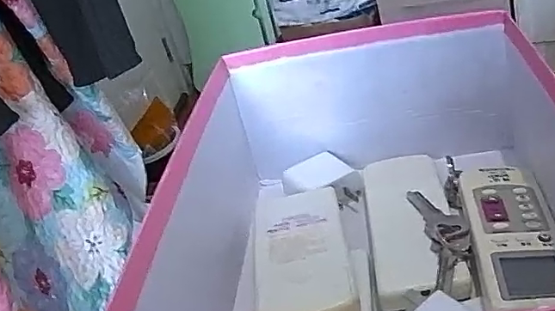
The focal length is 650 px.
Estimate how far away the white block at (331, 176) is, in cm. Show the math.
Physical size: about 5.4 cm
Endpoints: (285, 170), (360, 181)
Size in the image = sqrt((360 - 285)^2 + (181 - 170)^2) = 76 px
Depth = focal length * physical size / size in the image = 650 * 5.4 / 76 = 46.2 cm
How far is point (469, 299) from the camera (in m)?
0.337
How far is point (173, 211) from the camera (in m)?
0.308
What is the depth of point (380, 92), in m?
0.439
